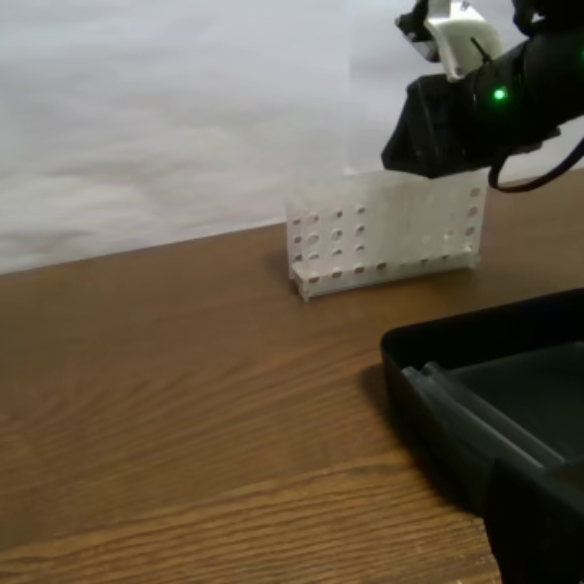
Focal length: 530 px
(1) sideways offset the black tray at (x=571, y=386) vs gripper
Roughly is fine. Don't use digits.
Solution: right: nine inches
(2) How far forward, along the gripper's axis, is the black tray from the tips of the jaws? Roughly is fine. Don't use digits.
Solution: nine inches
